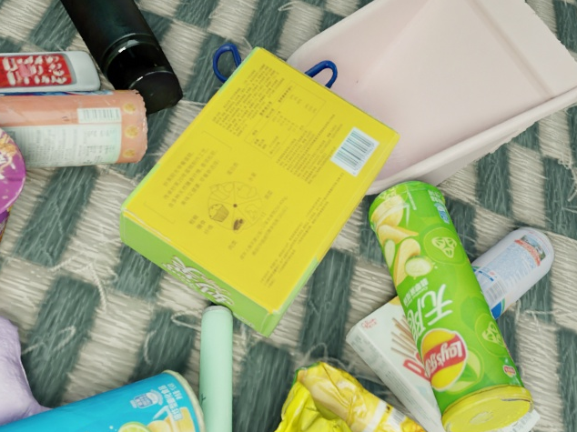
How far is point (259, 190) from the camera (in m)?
0.69
